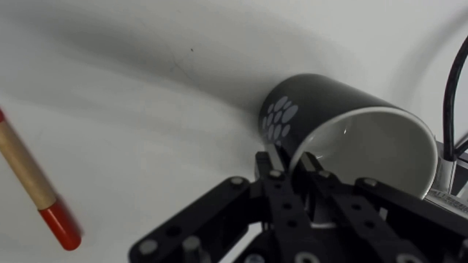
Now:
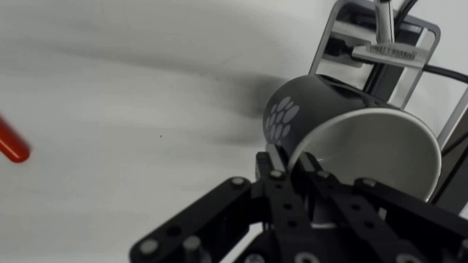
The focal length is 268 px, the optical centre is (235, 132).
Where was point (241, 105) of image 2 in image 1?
hidden
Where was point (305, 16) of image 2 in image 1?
hidden
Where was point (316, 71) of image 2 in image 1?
hidden
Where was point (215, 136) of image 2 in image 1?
hidden
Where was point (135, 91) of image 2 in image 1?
[191, 196]
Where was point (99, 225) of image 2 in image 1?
out of view
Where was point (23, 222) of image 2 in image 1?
out of view
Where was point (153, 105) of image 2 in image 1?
hidden
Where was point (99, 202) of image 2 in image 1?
out of view
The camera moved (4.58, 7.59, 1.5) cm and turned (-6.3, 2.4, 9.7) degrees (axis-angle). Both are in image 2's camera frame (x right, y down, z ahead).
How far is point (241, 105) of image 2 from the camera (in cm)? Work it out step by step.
Same point in image 1: hidden, so can't triangulate
Depth by eye ≈ 27.8 cm
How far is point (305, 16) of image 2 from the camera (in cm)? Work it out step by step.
Same point in image 1: hidden, so can't triangulate
Depth by eye ≈ 25.4 cm
